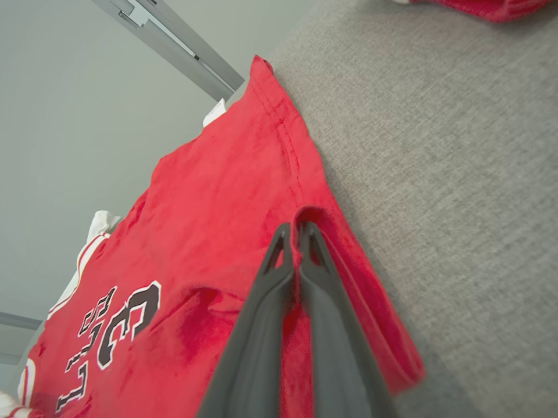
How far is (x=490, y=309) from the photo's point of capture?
77 millimetres

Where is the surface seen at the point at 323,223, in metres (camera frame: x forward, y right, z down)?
(0.112, 0.017, 0.006)

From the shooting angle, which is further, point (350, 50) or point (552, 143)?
point (350, 50)

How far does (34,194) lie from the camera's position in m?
0.665

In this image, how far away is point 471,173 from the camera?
0.095m

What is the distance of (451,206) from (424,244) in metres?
0.016

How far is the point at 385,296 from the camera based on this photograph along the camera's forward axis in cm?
9.2

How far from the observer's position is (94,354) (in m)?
0.219

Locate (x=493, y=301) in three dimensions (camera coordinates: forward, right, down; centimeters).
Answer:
(7.7, 6.0, 2.6)

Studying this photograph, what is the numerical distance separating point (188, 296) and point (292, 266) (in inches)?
3.31

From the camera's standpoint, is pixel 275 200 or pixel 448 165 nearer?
pixel 448 165

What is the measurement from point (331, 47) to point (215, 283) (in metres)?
0.175

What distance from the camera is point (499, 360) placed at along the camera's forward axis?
7.1 cm

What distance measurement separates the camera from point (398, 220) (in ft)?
0.345

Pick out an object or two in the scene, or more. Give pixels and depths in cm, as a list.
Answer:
- red hem (343, 255): 10.3 cm

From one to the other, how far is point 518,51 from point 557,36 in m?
0.012

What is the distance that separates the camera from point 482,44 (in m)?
0.113

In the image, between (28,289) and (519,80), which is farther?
(28,289)
